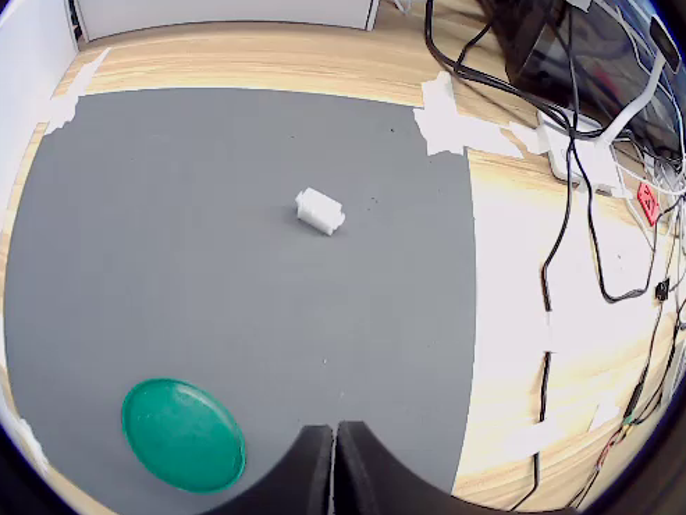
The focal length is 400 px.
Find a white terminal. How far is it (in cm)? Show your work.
Pixel: (319, 212)
Edges: (295, 197), (341, 224)
Size in pixels = √((341 − 295)² + (224 − 197)²) = 53 px
Physical size ≈ 3.2 cm
Depth = focal length × physical size ÷ size in pixels = 400 × 3.2 ÷ 53 = 24.2 cm
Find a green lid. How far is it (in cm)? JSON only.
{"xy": [181, 432], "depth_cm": 18.4}
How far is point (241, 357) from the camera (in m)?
0.213
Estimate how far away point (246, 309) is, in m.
0.225
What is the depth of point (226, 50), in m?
0.315
